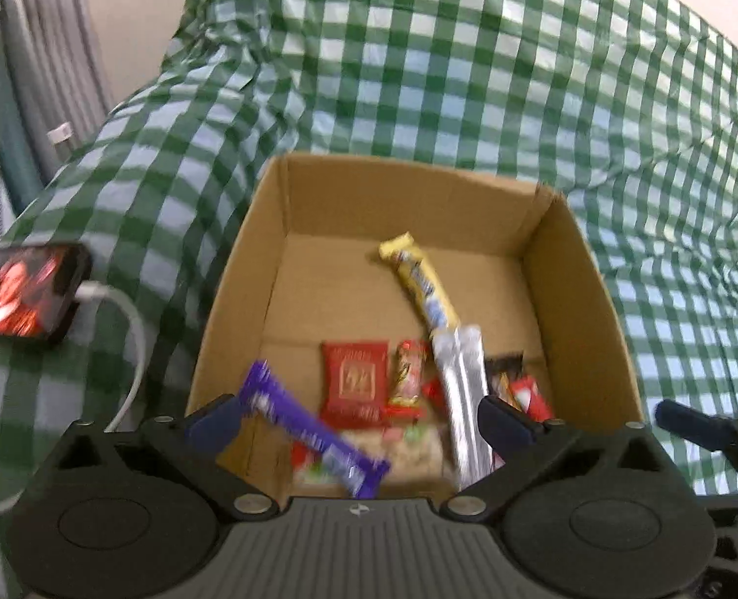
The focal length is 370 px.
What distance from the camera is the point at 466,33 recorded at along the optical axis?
0.39m

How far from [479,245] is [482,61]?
0.923 feet

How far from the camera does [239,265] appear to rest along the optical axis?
0.24m

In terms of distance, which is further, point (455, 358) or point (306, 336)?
point (306, 336)

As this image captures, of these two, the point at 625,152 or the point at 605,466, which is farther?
the point at 625,152

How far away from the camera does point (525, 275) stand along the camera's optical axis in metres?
0.38

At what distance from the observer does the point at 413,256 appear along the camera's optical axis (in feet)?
1.10

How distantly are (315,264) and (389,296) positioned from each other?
8.0 centimetres

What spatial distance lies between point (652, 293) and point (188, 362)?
0.59 m

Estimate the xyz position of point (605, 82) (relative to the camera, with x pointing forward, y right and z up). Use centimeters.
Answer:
(39.7, 36.5, 33.7)

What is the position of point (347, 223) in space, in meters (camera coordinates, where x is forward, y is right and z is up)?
(0.367, -0.022, 0.079)

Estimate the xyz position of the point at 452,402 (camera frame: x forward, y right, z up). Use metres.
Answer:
(0.265, 0.064, -0.079)

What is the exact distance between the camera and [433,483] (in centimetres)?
23.3

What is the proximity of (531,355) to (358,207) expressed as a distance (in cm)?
22.1

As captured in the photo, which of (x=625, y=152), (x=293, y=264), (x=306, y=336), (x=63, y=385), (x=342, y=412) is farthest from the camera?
(x=625, y=152)

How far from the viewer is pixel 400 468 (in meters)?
0.23

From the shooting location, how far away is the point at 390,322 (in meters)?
0.33

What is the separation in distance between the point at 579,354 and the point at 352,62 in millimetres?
452

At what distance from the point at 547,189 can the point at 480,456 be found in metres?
0.25

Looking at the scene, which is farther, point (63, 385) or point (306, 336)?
point (306, 336)

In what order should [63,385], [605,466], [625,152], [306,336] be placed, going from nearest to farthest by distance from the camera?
1. [605,466]
2. [63,385]
3. [306,336]
4. [625,152]

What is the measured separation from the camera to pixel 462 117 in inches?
18.35

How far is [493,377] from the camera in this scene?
0.28 metres
